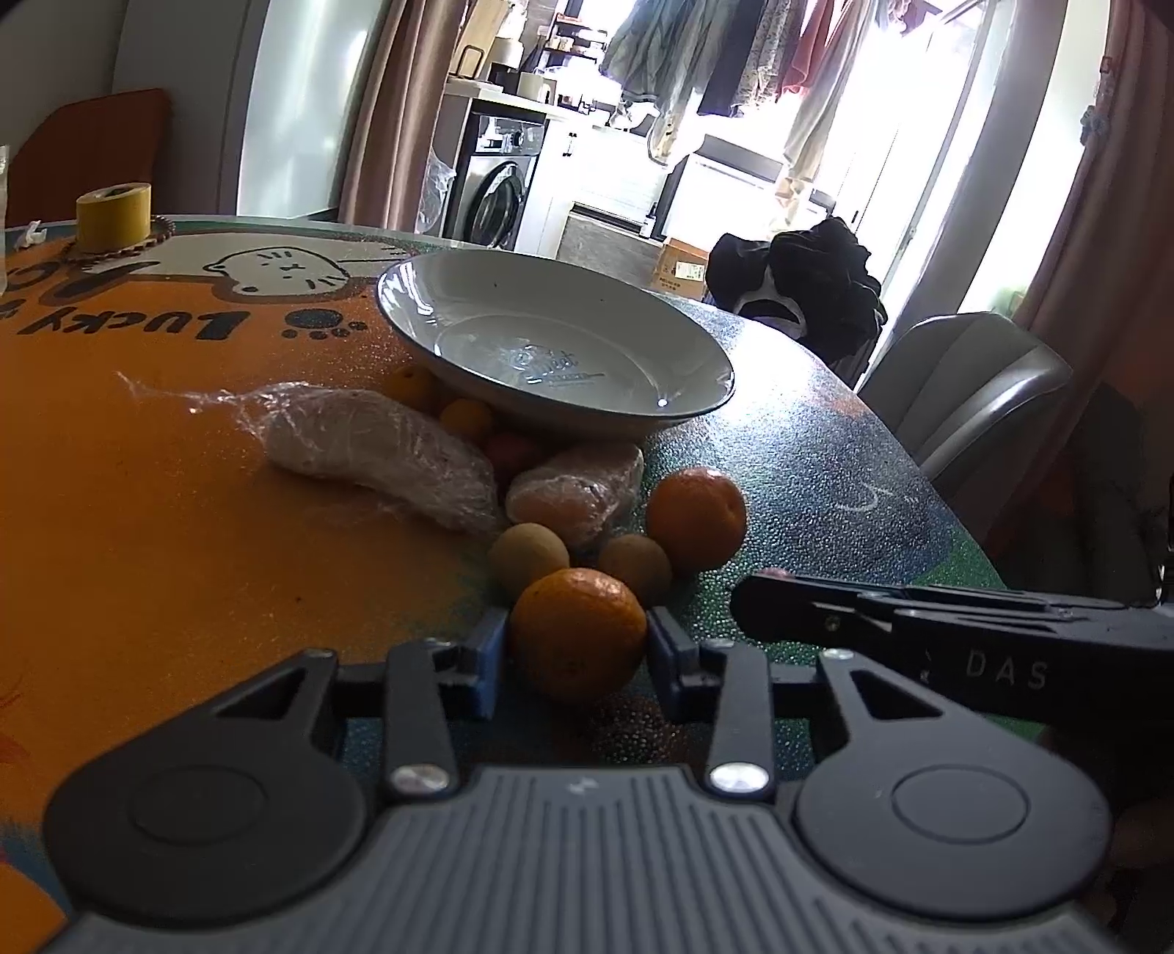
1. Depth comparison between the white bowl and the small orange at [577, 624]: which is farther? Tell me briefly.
The white bowl, by depth.
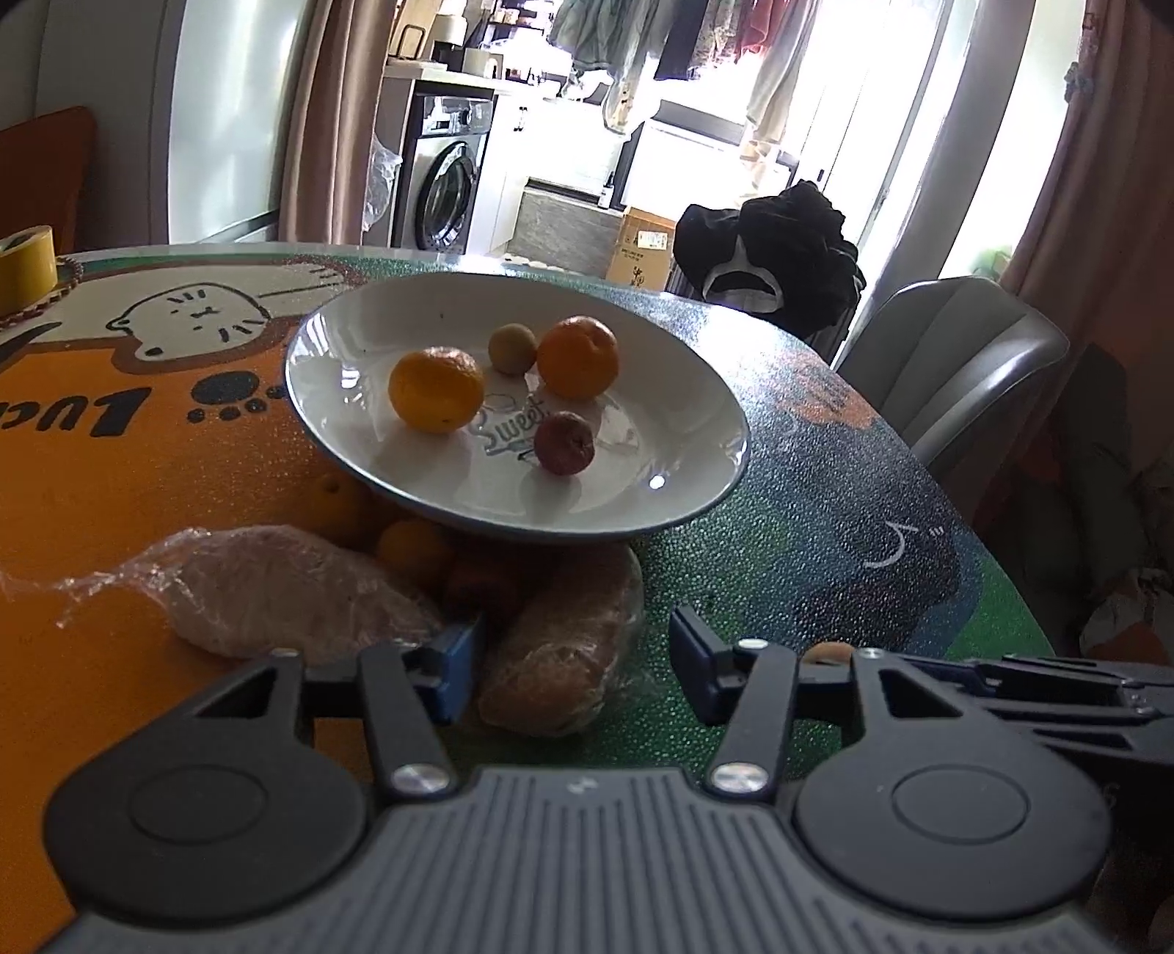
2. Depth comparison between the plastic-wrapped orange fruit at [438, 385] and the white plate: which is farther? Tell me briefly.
The white plate, by depth.
